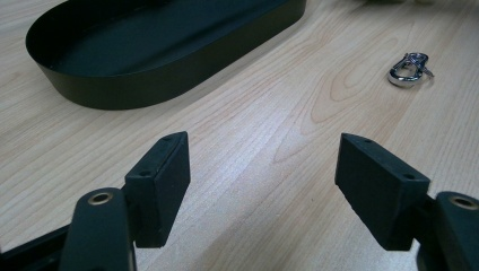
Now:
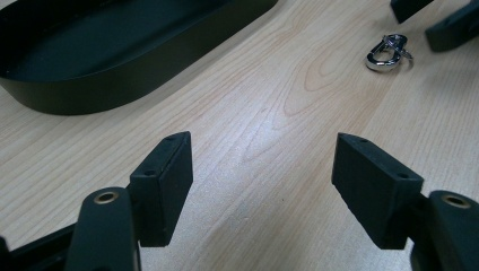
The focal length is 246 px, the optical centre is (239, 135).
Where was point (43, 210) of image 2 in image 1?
hidden
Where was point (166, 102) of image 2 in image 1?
[199, 103]
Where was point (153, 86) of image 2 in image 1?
[187, 87]
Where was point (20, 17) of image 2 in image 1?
[66, 17]
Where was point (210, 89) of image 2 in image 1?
[241, 94]
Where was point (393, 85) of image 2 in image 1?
[415, 100]
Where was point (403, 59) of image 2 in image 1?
[425, 76]
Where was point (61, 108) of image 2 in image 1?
[102, 103]
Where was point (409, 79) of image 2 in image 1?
[430, 96]
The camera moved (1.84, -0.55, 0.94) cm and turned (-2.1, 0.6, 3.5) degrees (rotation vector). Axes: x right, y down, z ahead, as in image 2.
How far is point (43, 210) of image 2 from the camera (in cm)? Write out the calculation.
Match in image 1: hidden, so can't triangulate
Depth ≈ 13.1 cm
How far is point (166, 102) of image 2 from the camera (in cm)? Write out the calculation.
Match in image 1: (199, 103)
Lens distortion: small
Without the rotation = (199, 103) rotated by (2.1, -0.6, -3.5) degrees = (194, 96)
Parallax in x = 194 − 166 = 28 px
Pixels from centre = 194 − 239 = -45 px
Depth = (focal length × move right − pixels from centre × move ahead) / parallax = (246 × 1.84 − (-45) × 0.94) / 28 = (452.64 − (-42.3)) / 28 = 494.94 / 28 = 17.7 cm
